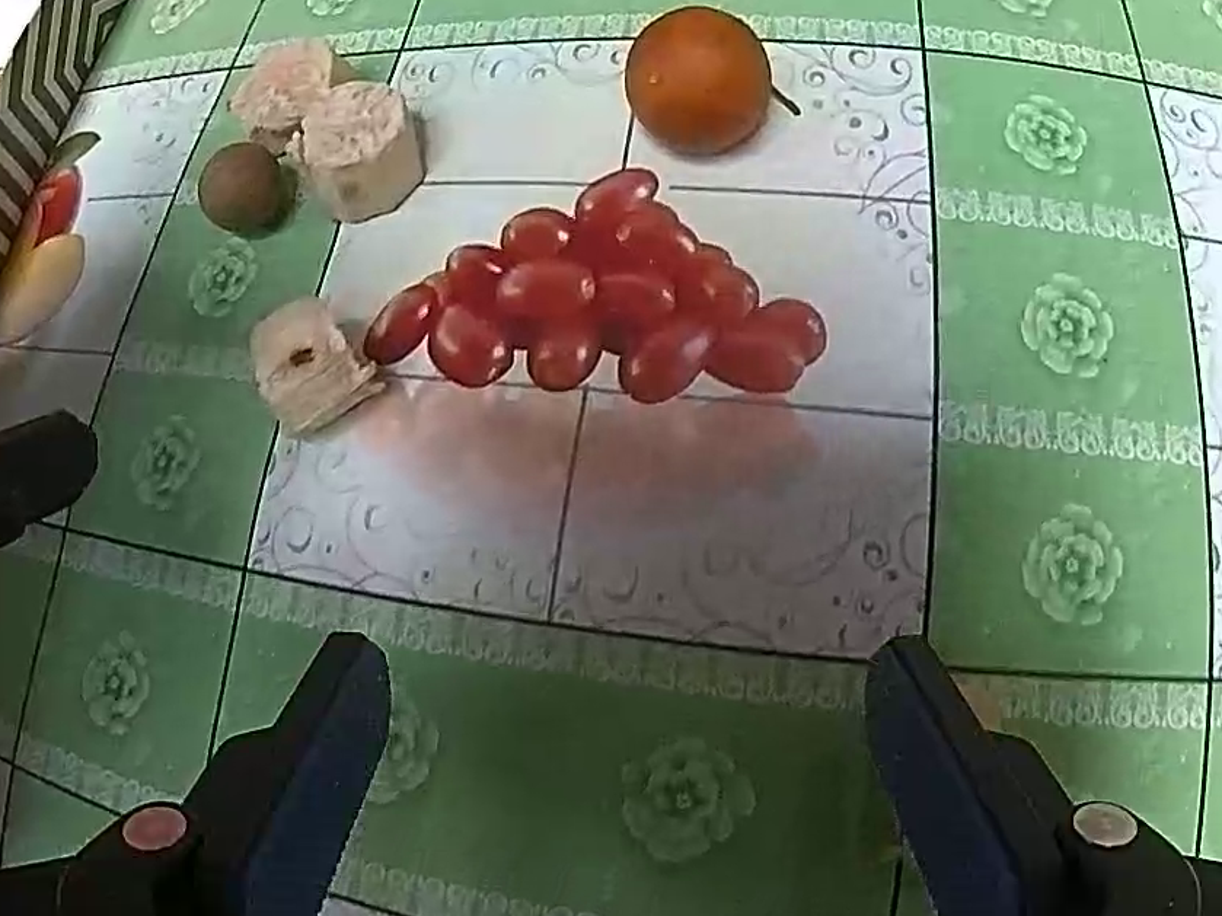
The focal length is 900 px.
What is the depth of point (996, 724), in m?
0.142
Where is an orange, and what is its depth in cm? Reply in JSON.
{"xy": [699, 67], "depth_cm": 16.9}
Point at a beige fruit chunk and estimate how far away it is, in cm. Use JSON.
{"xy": [360, 146], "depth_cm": 18.7}
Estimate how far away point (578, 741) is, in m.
0.153
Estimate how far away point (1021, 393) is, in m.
0.162
